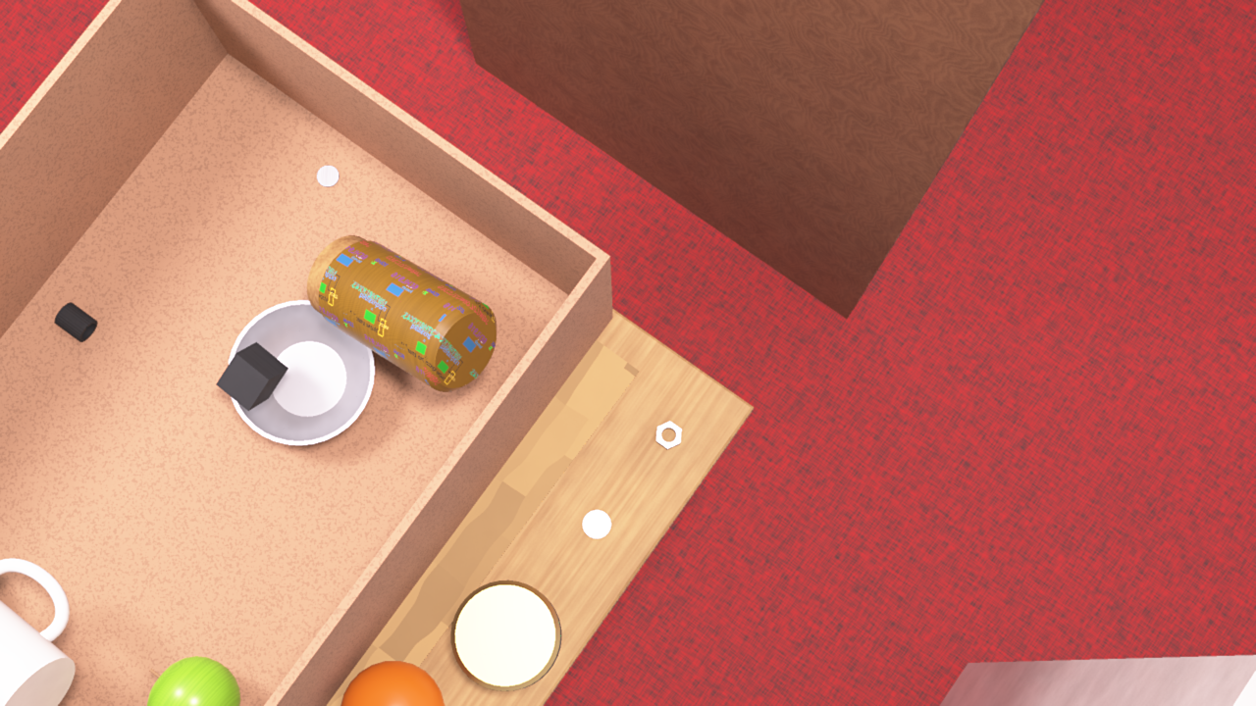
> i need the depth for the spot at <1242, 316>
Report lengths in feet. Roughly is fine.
7
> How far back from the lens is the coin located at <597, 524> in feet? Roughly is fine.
5
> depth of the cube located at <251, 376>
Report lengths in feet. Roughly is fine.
5
